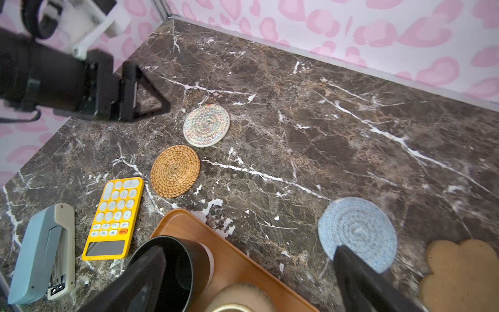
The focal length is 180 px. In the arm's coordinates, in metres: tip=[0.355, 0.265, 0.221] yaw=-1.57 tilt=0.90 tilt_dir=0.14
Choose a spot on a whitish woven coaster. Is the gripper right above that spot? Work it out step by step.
Whitish woven coaster: pixel (207, 122)
Spot straight below the gripper: (268, 245)
Offset right in the picture ≈ -0.123 m
Offset up in the picture ≈ 0.230 m
Picture right, in the arm's axes = (cos(yaw), sin(yaw)) = (cos(-1.57), sin(-1.57)) = (0.001, -1.000)
Picture up, in the arm's axes = (-sin(yaw), cos(yaw)) = (1.000, 0.001)
Move = offset right × picture right + offset up × picture up = -0.123 × (0.001, -1.000) + 0.230 × (1.000, 0.001) = (0.230, 0.123) m
New position = tip + move = (0.355, 0.265) + (0.230, 0.123) = (0.585, 0.388) m
Length of the move = √(0.230² + 0.123²) = 0.261 m
Lined up (within 0.02 m)? 0.261 ≥ 0.02, so no
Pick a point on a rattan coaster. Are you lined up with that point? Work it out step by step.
Rattan coaster: pixel (177, 165)
Spot straight below the gripper: (268, 245)
Offset right in the picture ≈ -0.180 m
Offset up in the picture ≈ 0.141 m
Picture right, in the arm's axes = (cos(yaw), sin(yaw)) = (cos(-1.57), sin(-1.57)) = (0.001, -1.000)
Picture up, in the arm's axes = (-sin(yaw), cos(yaw)) = (1.000, 0.001)
Move = offset right × picture right + offset up × picture up = -0.180 × (0.001, -1.000) + 0.141 × (1.000, 0.001) = (0.141, 0.180) m
New position = tip + move = (0.355, 0.265) + (0.141, 0.180) = (0.496, 0.445) m
Length of the move = √(0.141² + 0.180²) = 0.229 m
Lined up (within 0.02 m)? 0.229 ≥ 0.02, so no
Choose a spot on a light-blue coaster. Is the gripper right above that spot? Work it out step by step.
Light-blue coaster: pixel (354, 223)
Spot straight below the gripper: (268, 245)
Offset right in the picture ≈ 0.135 m
Offset up in the picture ≈ 0.029 m
Picture right, in the arm's axes = (cos(yaw), sin(yaw)) = (cos(-1.57), sin(-1.57)) = (0.001, -1.000)
Picture up, in the arm's axes = (-sin(yaw), cos(yaw)) = (1.000, 0.001)
Move = offset right × picture right + offset up × picture up = 0.135 × (0.001, -1.000) + 0.029 × (1.000, 0.001) = (0.029, -0.135) m
New position = tip + move = (0.355, 0.265) + (0.029, -0.135) = (0.384, 0.130) m
Length of the move = √(0.029² + (-0.135)²) = 0.138 m
Lined up (within 0.02 m)? 0.138 ≥ 0.02, so no
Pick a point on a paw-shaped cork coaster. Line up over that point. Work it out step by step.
Paw-shaped cork coaster: pixel (447, 294)
Spot straight below the gripper: (268, 245)
Offset right in the picture ≈ 0.230 m
Offset up in the picture ≈ -0.053 m
Picture right, in the arm's axes = (cos(yaw), sin(yaw)) = (cos(-1.57), sin(-1.57)) = (0.001, -1.000)
Picture up, in the arm's axes = (-sin(yaw), cos(yaw)) = (1.000, 0.001)
Move = offset right × picture right + offset up × picture up = 0.230 × (0.001, -1.000) + (-0.053) × (1.000, 0.001) = (-0.053, -0.230) m
New position = tip + move = (0.355, 0.265) + (-0.053, -0.230) = (0.302, 0.035) m
Length of the move = √((-0.053)² + (-0.230)²) = 0.236 m
Lined up already (within 0.02 m)? 0.236 ≥ 0.02, so no
